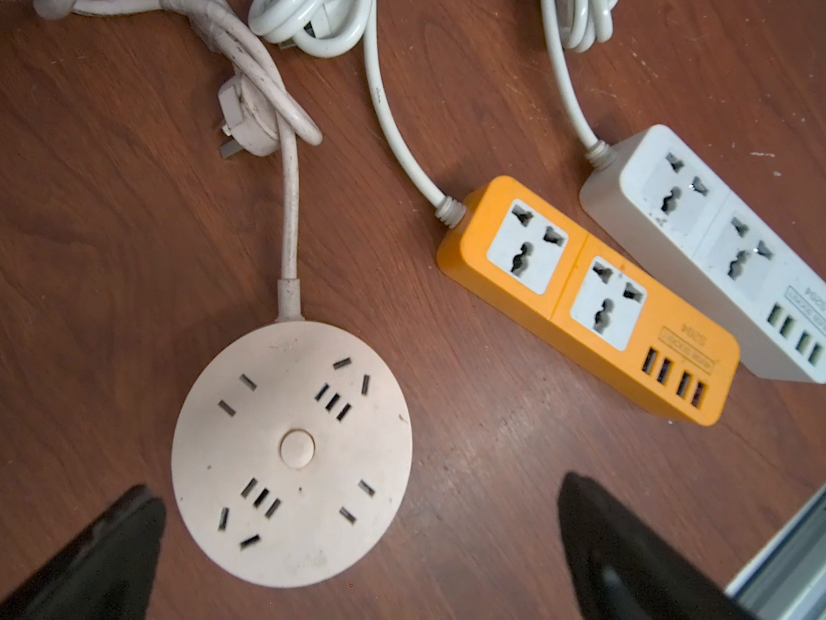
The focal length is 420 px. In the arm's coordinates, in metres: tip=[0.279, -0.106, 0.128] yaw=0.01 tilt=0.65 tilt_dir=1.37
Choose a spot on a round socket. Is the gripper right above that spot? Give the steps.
Round socket: pixel (291, 454)
Going straight down, the gripper lands at: (335, 411)
Offset right in the picture ≈ -0.018 m
Offset up in the picture ≈ -0.016 m
Picture right, in the arm's axes = (cos(yaw), sin(yaw)) = (cos(0.01), sin(0.01)) = (1.000, 0.010)
Picture up, in the arm's axes = (-sin(yaw), cos(yaw)) = (-0.010, 1.000)
Move = offset right · picture right + offset up · picture up = -0.018 · (1.000, 0.010) + (-0.016) · (-0.010, 1.000) = (-0.018, -0.016) m
Goal = tip + move = (0.279, -0.106) + (-0.018, -0.016) = (0.261, -0.122) m
Length of the move = √((-0.018)² + (-0.016)²) = 0.024 m
Lined up (within 0.02 m)? 0.024 ≥ 0.02, so no
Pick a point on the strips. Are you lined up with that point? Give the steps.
Strips: pixel (587, 297)
Going straight down, the gripper lands at: (335, 411)
Offset right in the picture ≈ 0.123 m
Offset up in the picture ≈ 0.047 m
Picture right, in the arm's axes = (cos(yaw), sin(yaw)) = (cos(0.01), sin(0.01)) = (1.000, 0.010)
Picture up, in the arm's axes = (-sin(yaw), cos(yaw)) = (-0.010, 1.000)
Move = offset right · picture right + offset up · picture up = 0.123 · (1.000, 0.010) + 0.047 · (-0.010, 1.000) = (0.123, 0.048) m
Goal = tip + move = (0.279, -0.106) + (0.123, 0.048) = (0.402, -0.058) m
Length of the move = √(0.123² + 0.048²) = 0.132 m
Lined up (within 0.02 m)? 0.132 ≥ 0.02, so no
